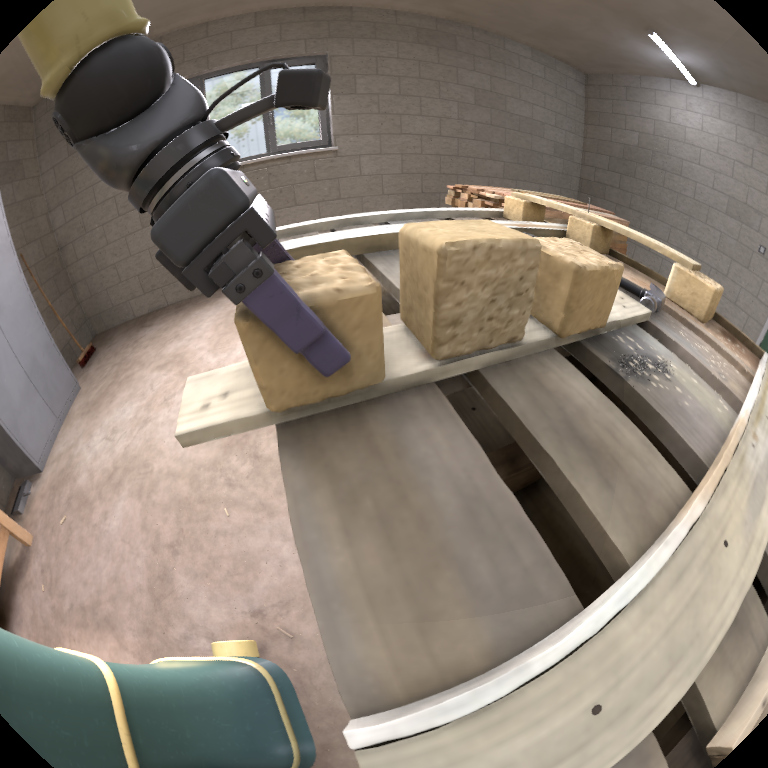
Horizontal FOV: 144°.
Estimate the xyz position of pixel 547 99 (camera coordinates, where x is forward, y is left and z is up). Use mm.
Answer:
(2277, -2097, 3650)

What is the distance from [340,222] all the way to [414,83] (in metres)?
2.935

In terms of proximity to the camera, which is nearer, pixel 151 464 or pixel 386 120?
pixel 151 464

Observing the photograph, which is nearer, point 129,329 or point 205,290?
point 205,290

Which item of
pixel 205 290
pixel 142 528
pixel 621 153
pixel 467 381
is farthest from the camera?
pixel 621 153

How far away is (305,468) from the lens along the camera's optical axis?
0.620ft

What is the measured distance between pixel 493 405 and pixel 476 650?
0.187 m

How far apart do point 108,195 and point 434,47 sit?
3.561 meters

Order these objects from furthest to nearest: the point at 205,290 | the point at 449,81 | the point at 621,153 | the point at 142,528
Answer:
the point at 621,153
the point at 449,81
the point at 142,528
the point at 205,290

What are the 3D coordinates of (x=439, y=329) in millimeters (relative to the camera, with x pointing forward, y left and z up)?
(219, -41, 40)

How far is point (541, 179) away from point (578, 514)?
451.2 centimetres

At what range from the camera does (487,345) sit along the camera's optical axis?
0.808 ft

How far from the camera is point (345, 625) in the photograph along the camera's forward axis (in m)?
0.116

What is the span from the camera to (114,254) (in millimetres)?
2036

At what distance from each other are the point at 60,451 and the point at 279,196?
282.1 centimetres

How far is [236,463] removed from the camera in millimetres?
1198

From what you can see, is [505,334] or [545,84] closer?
[505,334]

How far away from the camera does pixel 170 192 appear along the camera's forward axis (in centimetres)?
10.6

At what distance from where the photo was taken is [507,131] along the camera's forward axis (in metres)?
2.542

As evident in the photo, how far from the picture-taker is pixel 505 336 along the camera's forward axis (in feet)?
0.812

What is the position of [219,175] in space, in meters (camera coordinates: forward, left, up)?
(0.096, 0.071, 0.090)

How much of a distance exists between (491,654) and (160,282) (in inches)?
139.43

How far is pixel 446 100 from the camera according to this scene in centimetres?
218.0
